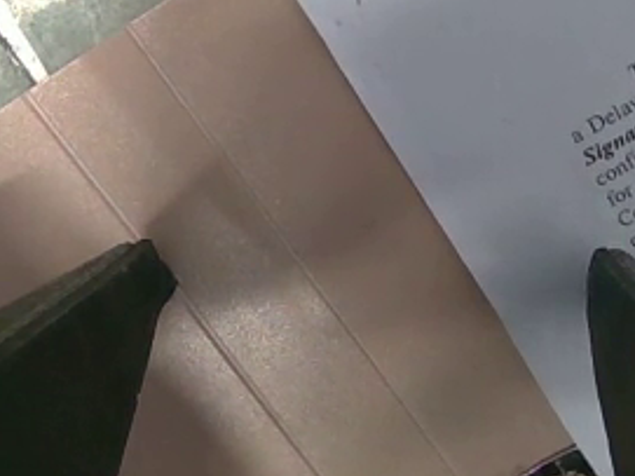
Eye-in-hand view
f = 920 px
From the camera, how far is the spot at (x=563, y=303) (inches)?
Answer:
Maybe 6.0 inches.
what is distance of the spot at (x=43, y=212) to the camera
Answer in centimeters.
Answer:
I'd estimate 15.3 centimeters.
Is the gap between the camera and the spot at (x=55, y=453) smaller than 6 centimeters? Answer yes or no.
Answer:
No
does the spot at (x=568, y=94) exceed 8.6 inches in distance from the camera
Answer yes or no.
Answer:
No
